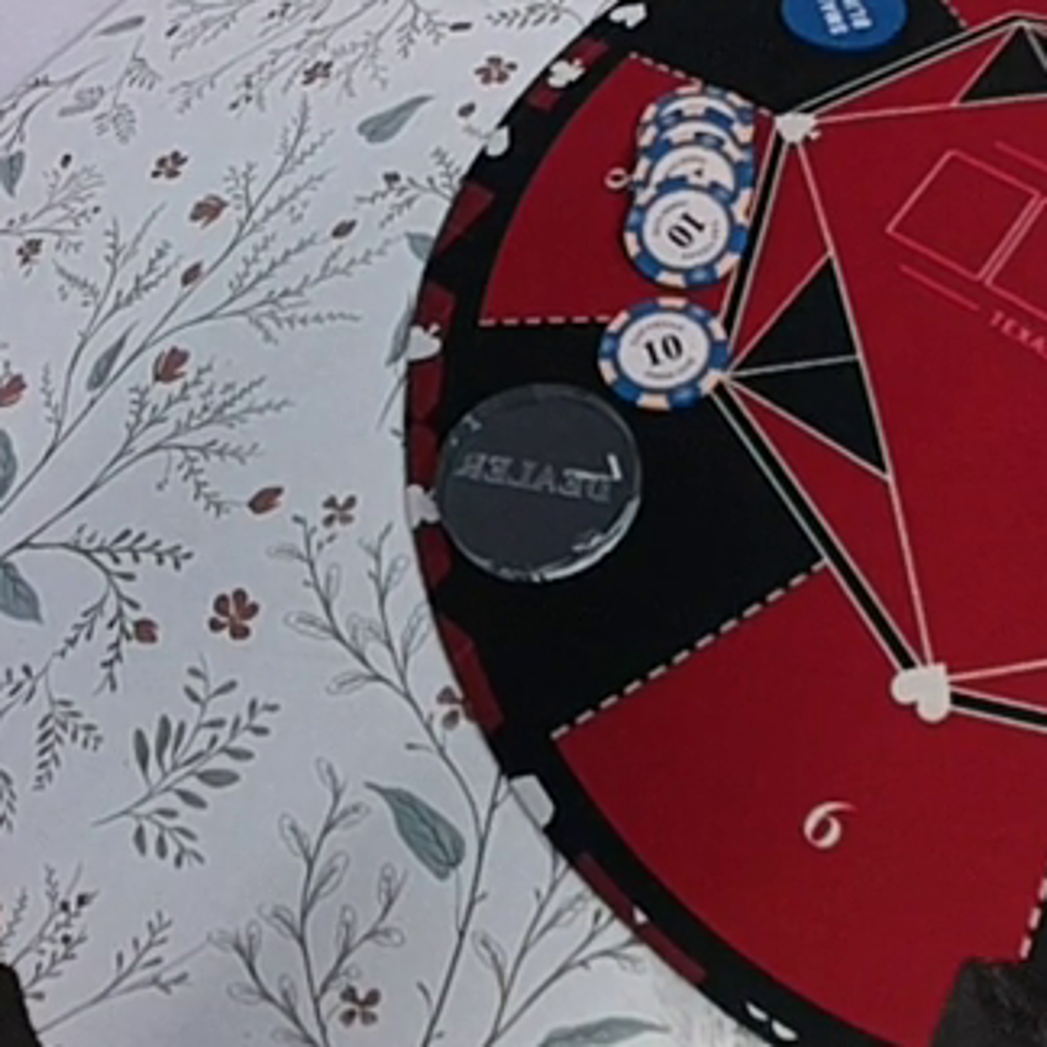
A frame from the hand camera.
Which item is narrower across in real life, the dark dealer disc near (541, 460) or the chip near (664, 360)?
[A] the dark dealer disc [B] the chip

[B]

hey, in this photo is the blue disc near (845, 8) on the left or right side of the chip near (664, 360)?
[A] right [B] left

[A]

Toward the dark dealer disc near (541, 460), does the blue disc near (845, 8) need to move up or down in the image?
[A] down [B] up

[A]

The blue disc near (845, 8) is fixed in place; which horizontal direction should the dark dealer disc near (541, 460) be shifted to reach it?
[A] left [B] right

[B]

To put the blue disc near (845, 8) at the chip near (664, 360), which way in the frame must it move? Choose up or down.
[A] down [B] up

[A]

